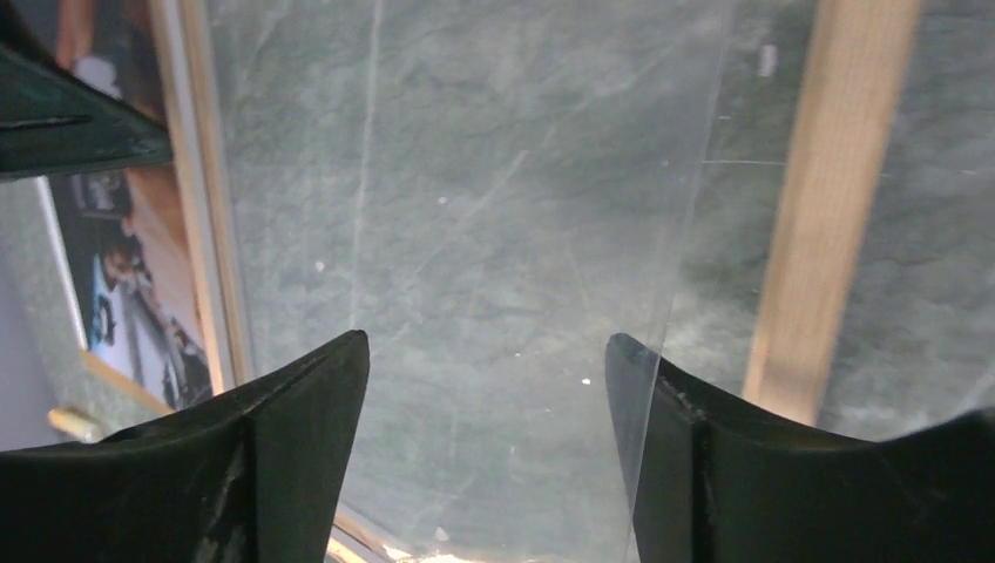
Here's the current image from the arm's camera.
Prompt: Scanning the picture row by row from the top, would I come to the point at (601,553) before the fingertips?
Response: No.

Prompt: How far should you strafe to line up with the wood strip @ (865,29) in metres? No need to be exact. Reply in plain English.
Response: About 0.09 meters right, I think.

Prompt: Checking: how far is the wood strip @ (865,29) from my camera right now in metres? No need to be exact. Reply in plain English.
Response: Maybe 0.12 meters.

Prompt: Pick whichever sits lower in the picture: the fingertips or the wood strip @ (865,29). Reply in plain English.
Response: In the picture, the fingertips appear lower than the wood strip @ (865,29).

